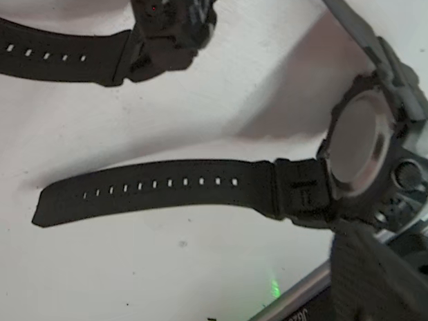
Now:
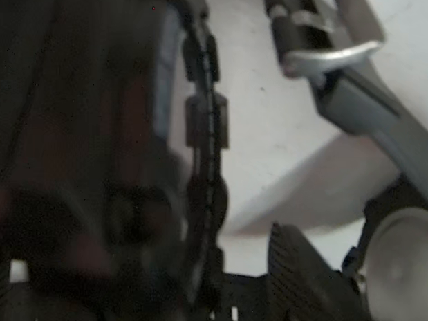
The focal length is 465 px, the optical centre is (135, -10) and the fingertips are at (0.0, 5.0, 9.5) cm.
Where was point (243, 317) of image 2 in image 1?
[241, 184]
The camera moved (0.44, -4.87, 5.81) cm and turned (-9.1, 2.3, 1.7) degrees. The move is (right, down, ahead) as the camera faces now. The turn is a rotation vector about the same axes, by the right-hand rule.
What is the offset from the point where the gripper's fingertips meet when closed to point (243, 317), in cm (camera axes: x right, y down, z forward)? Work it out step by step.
Same point in image 1: (241, 184)
Lens distortion: small
Corrected for the turn = (241, 184) rotated by (9.1, -2.3, -1.7) degrees = (221, 98)
Parallax in y = 98 - 317 = -219 px
Pixels from centre = 98 - (-10) = 108 px
Depth = (focal length * move down - pixels from centre * move ahead) / parallax = (465 * (-4.87) - 108 * 5.81) / (-219) = (-2264.55 - 627.48) / (-219) = -2892.03 / (-219) = 13.2 cm
Right of the camera: about 3.1 cm
Down from the camera: about 8.7 cm
From the fingertips = (right, down, depth) - fingertips = (3.1, 8.7, 13.2) - (0.0, 5.0, 9.5) = (3.1, 3.7, 3.7) cm
If I closed now, would that point be between the fingertips? no
